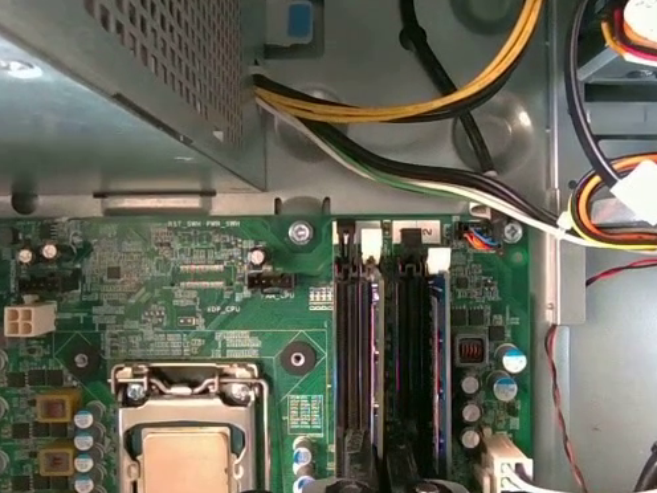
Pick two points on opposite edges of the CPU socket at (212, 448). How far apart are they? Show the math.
Real size ≈ 5.0 cm
Opposite edges: (119, 454), (269, 445)
Size in pixels = √((269 - 119)² + (454 - 445)²) = 150 px
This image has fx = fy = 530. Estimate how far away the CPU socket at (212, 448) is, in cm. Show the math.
Distance from the camera = focal length × real size / size in pixels = 530 × 5.0 / 150 = 17.7 cm
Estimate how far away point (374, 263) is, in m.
0.165
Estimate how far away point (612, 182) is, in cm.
12.3
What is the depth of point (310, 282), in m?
0.181
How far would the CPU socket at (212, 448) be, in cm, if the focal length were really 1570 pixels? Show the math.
Distance from the camera = focal length × real size / size in pixels = 1570 × 5.0 / 150 = 52.3 cm
